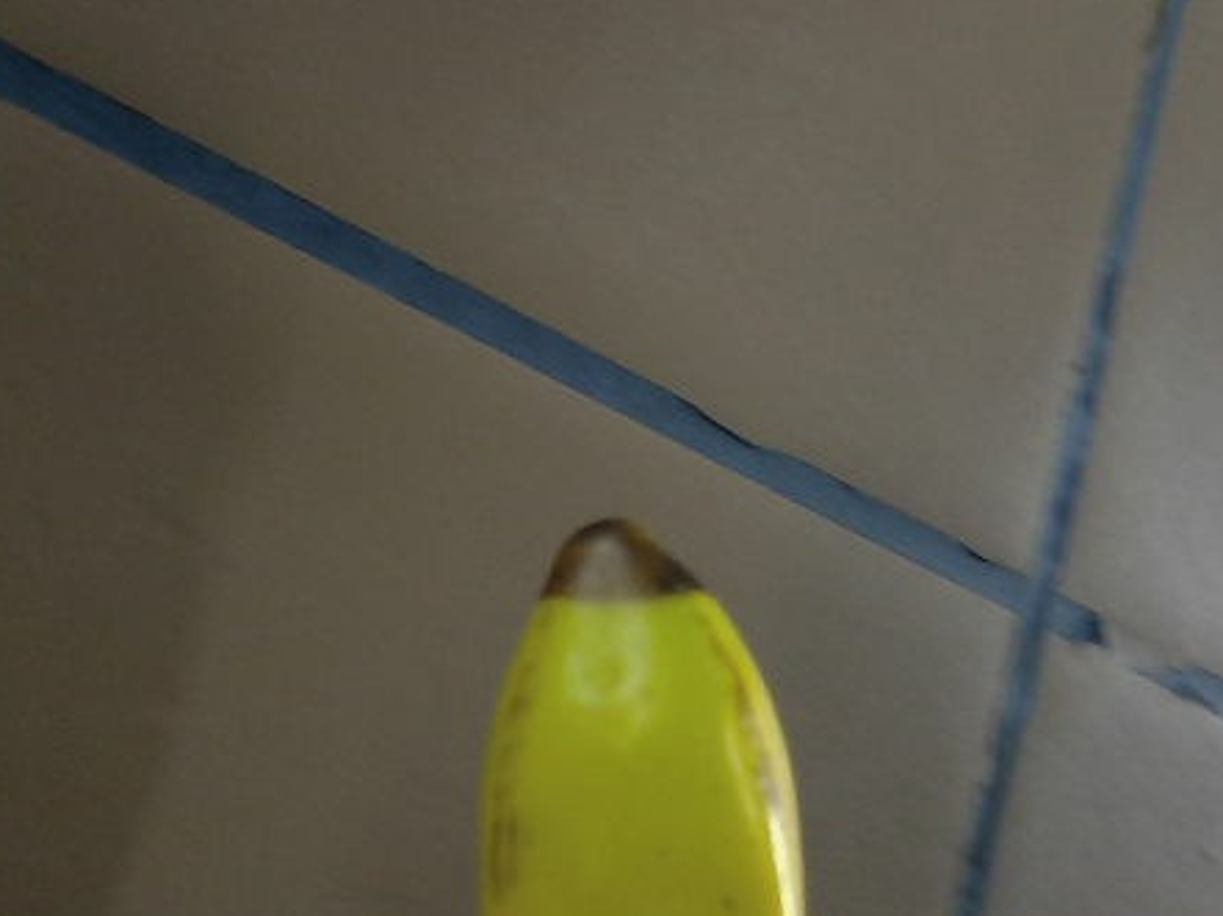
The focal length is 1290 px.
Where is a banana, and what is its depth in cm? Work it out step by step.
Location: (640, 862)
Endpoints: (488, 759), (787, 759)
Span in pixels = 787 - 488 = 299 px
Physical span ≈ 3.1 cm
Depth = focal length · physical span / span in pixels = 1290 · 3.1 / 299 = 13.4 cm
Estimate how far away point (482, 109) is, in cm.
28.2
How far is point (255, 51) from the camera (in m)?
0.262
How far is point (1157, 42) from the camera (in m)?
0.374
